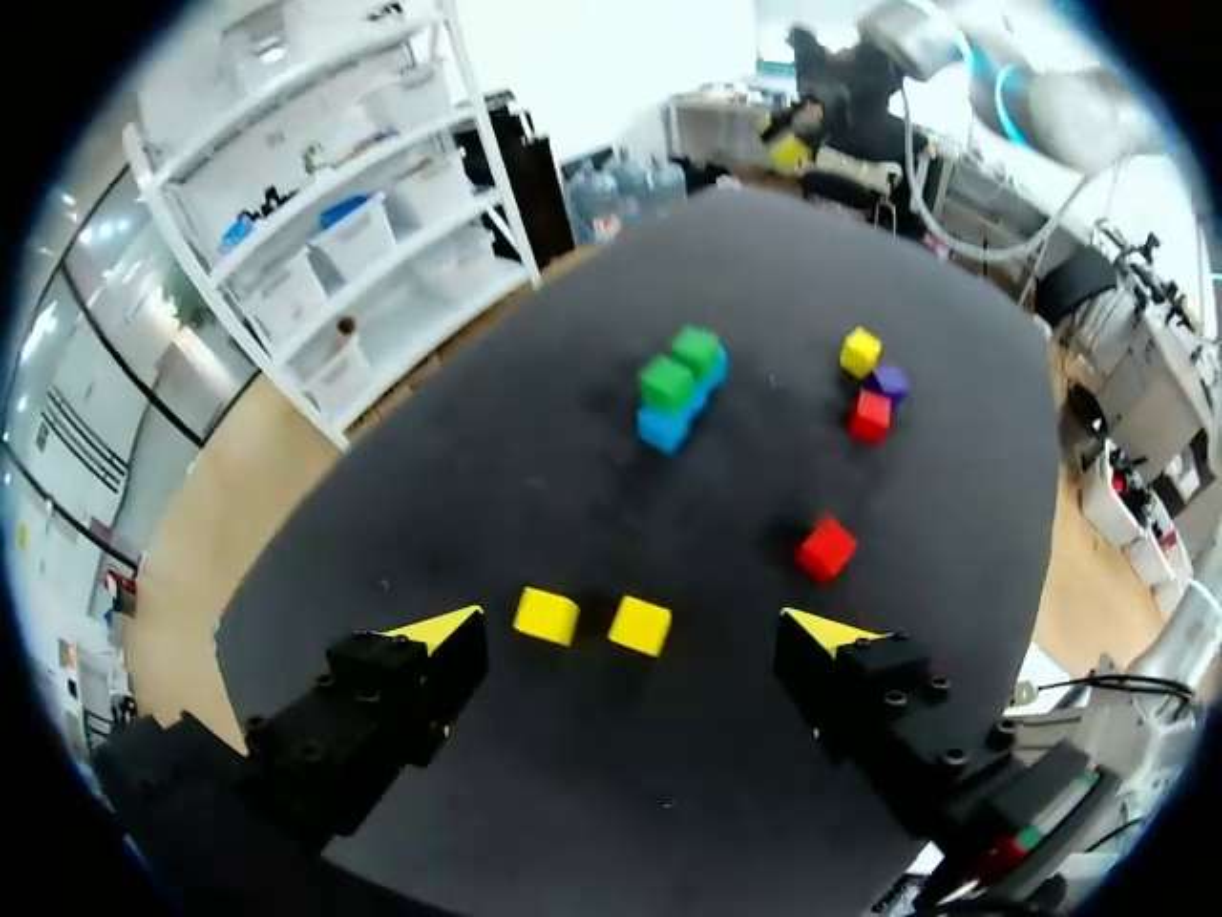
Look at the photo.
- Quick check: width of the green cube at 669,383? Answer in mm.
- 42mm
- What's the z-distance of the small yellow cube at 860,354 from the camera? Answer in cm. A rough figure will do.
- 33cm
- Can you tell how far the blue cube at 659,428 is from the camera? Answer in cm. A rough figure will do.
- 32cm
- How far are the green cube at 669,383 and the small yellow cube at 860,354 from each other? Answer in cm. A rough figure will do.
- 20cm
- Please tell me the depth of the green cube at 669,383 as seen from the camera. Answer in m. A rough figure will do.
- 0.30m
